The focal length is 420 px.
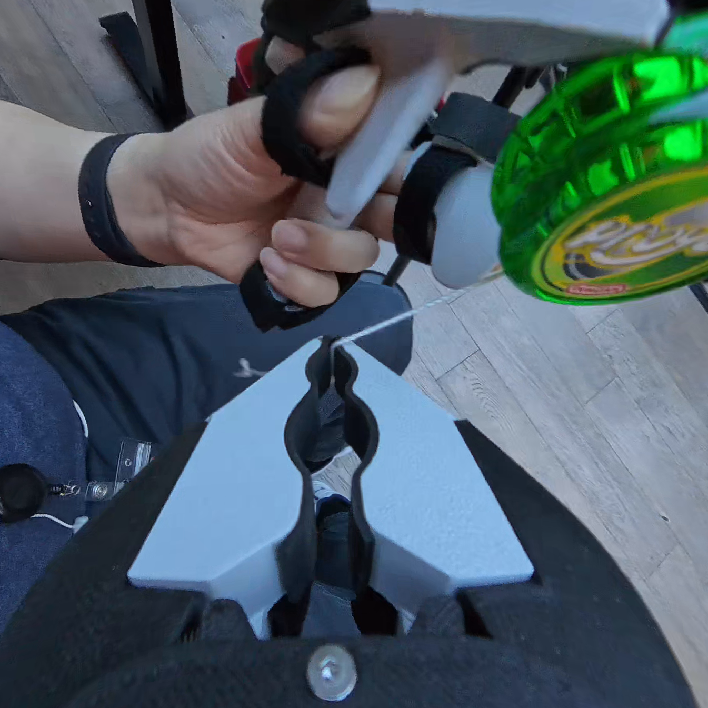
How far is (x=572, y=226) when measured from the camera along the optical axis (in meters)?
0.085

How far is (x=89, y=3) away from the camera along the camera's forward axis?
115.0 centimetres

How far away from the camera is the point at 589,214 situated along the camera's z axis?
0.082m

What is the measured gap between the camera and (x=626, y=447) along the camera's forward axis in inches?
48.08

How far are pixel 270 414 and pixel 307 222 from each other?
0.093 meters

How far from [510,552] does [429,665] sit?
0.97 inches

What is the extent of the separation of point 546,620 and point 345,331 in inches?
18.74

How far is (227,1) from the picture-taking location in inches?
50.00

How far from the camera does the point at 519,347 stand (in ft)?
3.999

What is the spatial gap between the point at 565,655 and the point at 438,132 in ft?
0.525

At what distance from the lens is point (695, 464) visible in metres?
1.265

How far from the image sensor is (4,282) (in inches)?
36.49

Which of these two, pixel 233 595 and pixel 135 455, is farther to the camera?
pixel 135 455

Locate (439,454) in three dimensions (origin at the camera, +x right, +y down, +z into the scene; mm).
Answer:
(17, 21, 86)

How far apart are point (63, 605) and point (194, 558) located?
1.8 centimetres

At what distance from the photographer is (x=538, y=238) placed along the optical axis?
0.089 m

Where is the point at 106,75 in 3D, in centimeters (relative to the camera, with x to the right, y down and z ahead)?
(-63.9, -71.3, 111.1)

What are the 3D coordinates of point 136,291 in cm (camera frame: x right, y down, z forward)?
(-23.0, -6.5, 44.3)

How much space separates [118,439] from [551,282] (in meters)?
0.350
